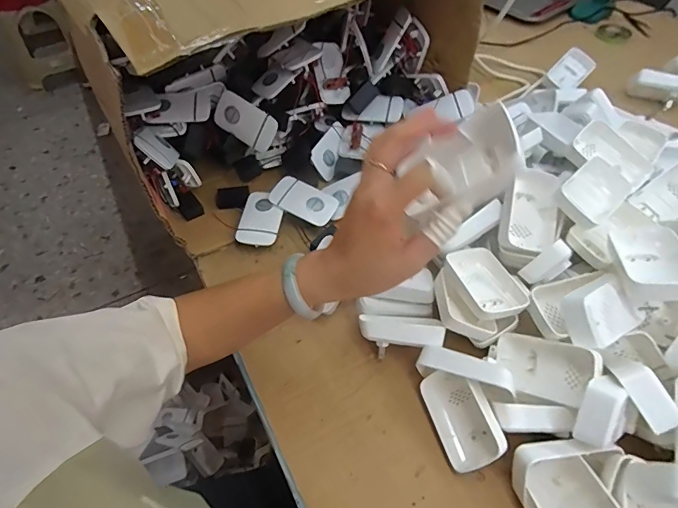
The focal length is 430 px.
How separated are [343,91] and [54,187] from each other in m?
1.587

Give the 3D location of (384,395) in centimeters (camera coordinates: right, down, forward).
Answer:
(4.9, 15.7, 48.1)

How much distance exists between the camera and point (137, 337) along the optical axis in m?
0.359

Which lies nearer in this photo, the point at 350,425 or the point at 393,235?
the point at 393,235

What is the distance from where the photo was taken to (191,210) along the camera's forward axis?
0.623m

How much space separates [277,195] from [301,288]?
0.973ft

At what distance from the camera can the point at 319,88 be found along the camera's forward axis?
66.7 cm

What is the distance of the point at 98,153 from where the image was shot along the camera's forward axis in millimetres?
1872

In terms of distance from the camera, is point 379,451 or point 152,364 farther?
point 379,451

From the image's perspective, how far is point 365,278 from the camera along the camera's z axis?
338 millimetres

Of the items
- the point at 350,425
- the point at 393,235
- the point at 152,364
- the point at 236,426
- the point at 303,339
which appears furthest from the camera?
the point at 236,426

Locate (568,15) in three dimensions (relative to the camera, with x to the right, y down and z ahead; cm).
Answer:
(53.0, -55.7, 105.2)

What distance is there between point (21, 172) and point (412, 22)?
185.5 cm

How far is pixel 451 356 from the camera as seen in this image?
45.5 cm

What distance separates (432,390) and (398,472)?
91mm

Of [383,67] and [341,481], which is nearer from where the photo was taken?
[341,481]

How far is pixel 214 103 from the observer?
2.109 ft

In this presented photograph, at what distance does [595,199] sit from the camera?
0.505 meters

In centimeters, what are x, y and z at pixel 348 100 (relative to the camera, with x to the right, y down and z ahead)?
(1.3, -24.7, 69.2)

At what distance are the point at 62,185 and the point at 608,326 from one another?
1.998m

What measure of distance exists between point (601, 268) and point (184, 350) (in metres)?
0.449

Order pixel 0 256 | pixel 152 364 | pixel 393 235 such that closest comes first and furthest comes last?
pixel 393 235 < pixel 152 364 < pixel 0 256

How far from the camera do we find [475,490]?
0.425m
